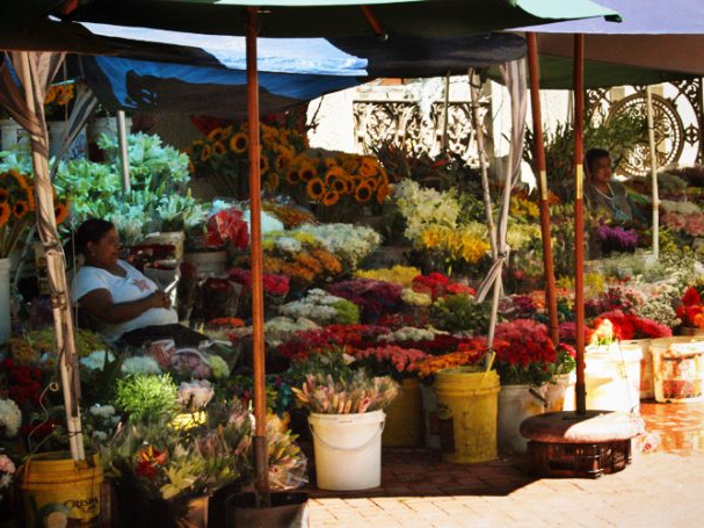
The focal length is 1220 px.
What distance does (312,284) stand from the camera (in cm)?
981

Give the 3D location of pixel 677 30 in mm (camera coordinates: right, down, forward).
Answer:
(1840, -1316, 6896)

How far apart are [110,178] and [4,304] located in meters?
2.52

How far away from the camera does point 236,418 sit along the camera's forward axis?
5.75 meters

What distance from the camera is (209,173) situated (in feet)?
36.7

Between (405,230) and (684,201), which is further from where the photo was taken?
(684,201)

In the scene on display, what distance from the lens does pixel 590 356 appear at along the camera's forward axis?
828 centimetres

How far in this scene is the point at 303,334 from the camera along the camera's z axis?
26.3 feet

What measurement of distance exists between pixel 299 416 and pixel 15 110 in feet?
10.9

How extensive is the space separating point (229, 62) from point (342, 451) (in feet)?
8.04

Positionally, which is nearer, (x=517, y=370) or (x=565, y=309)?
(x=517, y=370)

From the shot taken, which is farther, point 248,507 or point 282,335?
point 282,335

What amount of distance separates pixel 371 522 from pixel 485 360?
1730 millimetres

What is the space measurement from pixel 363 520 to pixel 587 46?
4.15 metres

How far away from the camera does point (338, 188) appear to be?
36.8 feet

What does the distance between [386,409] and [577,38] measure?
2592 mm

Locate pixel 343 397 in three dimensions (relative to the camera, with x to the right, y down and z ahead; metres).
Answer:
(-0.04, 0.72, 6.61)

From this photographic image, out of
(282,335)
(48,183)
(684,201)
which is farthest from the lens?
(684,201)

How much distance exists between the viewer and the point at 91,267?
25.1ft

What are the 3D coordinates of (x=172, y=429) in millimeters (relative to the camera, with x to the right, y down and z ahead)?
(-818, 755, 5541)

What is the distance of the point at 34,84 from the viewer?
5182mm

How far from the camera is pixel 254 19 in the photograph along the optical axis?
5.20 m

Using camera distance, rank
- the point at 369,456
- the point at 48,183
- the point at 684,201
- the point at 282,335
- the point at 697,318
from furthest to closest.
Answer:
the point at 684,201 → the point at 697,318 → the point at 282,335 → the point at 369,456 → the point at 48,183
